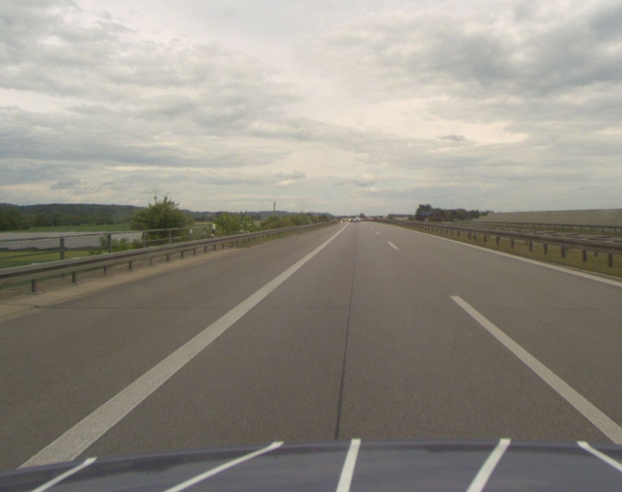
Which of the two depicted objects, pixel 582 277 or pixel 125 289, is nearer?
pixel 582 277

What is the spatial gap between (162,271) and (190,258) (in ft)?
14.0

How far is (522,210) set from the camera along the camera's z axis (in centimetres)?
5983

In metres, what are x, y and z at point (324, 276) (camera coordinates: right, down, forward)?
(0.45, 0.82, 12.40)

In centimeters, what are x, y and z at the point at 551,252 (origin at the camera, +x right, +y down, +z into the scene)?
(910, 25, 1578)

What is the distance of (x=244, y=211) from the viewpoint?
4543 cm

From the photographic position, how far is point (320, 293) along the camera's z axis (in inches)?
379

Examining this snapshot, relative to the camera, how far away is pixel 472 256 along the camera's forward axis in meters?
15.8

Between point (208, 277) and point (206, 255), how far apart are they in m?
6.89

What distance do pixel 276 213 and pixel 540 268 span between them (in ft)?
148

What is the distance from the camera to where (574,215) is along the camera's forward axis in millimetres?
45062

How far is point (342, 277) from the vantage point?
1207 centimetres

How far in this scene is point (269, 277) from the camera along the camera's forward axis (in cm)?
1269

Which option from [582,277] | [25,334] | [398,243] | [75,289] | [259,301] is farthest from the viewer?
[398,243]

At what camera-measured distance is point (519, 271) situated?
11449 mm

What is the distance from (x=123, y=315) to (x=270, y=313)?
2.73 meters

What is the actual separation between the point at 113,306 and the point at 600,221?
4435cm

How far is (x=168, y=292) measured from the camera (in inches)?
429

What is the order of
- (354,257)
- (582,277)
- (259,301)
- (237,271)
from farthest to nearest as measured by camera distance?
1. (354,257)
2. (237,271)
3. (582,277)
4. (259,301)

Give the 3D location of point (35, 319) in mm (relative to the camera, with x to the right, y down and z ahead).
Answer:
(-4812, 1267, 8501)

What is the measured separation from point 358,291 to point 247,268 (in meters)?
6.66

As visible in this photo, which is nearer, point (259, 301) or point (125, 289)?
point (259, 301)
